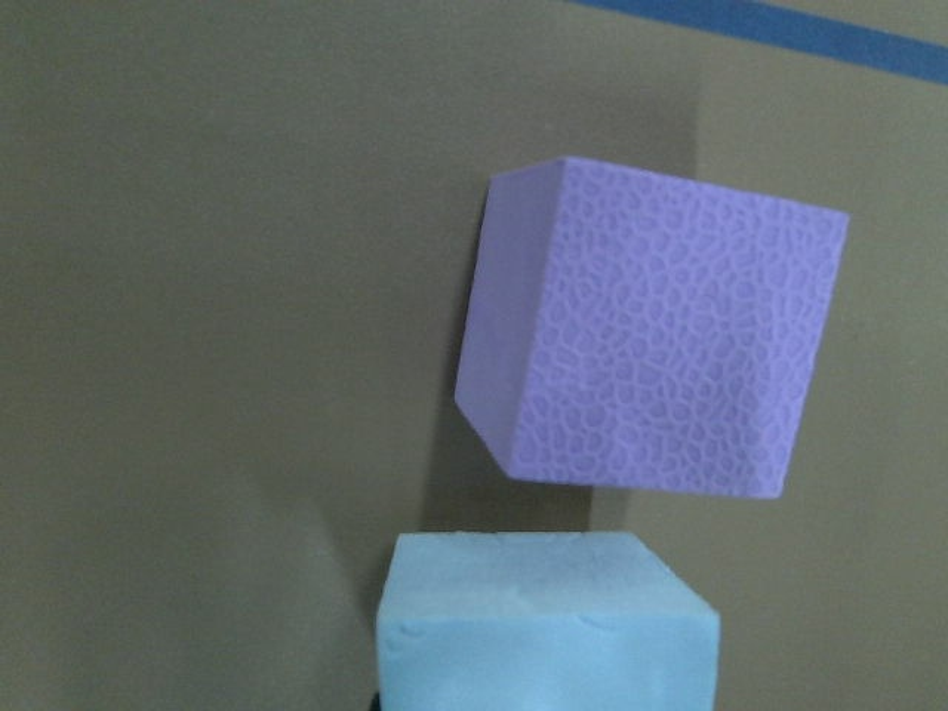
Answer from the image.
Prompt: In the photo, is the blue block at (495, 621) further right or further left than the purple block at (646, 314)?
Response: Left.

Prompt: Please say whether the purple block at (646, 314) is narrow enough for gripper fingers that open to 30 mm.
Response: No.

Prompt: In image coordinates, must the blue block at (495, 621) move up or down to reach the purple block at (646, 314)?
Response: Up.

